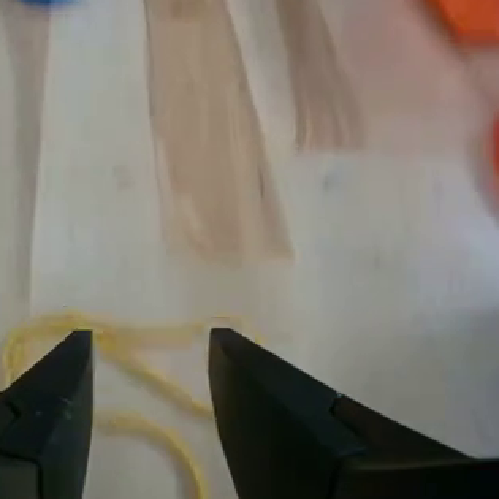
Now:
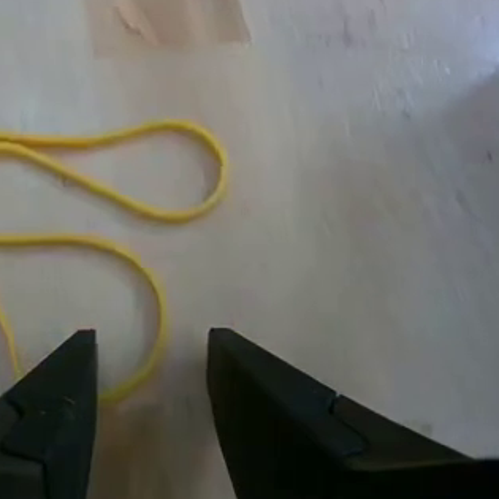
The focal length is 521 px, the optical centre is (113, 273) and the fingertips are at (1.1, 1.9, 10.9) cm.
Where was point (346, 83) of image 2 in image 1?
[375, 299]
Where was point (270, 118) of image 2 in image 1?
[306, 326]
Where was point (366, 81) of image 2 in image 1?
[393, 299]
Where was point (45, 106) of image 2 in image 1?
[117, 299]
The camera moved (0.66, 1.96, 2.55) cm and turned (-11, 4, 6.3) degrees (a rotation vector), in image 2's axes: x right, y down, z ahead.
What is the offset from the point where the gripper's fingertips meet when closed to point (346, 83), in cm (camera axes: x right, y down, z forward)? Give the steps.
Same point in image 1: (375, 299)
Lens distortion: small
With the camera's turn undone = (375, 299) rotated by (11, -4, -6.3) degrees = (330, 173)
Disparity in y = 173 − 83 = 90 px
Pixels from centre = 173 − 273 = -100 px
Depth = (focal length × move down − pixels from centre × move ahead) / disparity = (521 × 1.96 − (-100) × 2.55) / 90 = (1021.16 − (-255)) / 90 = 1276.16 / 90 = 14.2 cm
Right of the camera = (x − centre x) × depth / focal length = (346 − 113) × 14.2 / 521 = 6.4 cm
Down from the camera = (y − centre y) × depth / focal length = (83 − 273) × 14.2 / 521 = -5.2 cm
Offset = (right, down, depth) − fingertips = (6.4, -5.2, 14.2) − (1.1, 1.9, 10.9) = (5.3, -7.1, 3.3) cm
Between the fingers? no
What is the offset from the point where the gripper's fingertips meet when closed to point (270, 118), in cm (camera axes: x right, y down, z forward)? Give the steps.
Same point in image 1: (306, 326)
Lens distortion: small
With the camera's turn undone = (306, 326) rotated by (11, -4, -6.3) degrees = (265, 207)
Disparity in y = 207 − 118 = 89 px
Pixels from centre = 207 − 273 = -66 px
Depth = (focal length × move down − pixels from centre × move ahead) / disparity = (521 × 1.96 − (-66) × 2.55) / 89 = (1021.16 − (-168.3)) / 89 = 1189.46 / 89 = 13.4 cm
Right of the camera = (x − centre x) × depth / focal length = (270 − 113) × 13.4 / 521 = 4.0 cm
Down from the camera = (y − centre y) × depth / focal length = (118 − 273) × 13.4 / 521 = -4.0 cm
Offset = (right, down, depth) − fingertips = (4.0, -4.0, 13.4) − (1.1, 1.9, 10.9) = (2.9, -5.9, 2.5) cm
Between the fingers? no
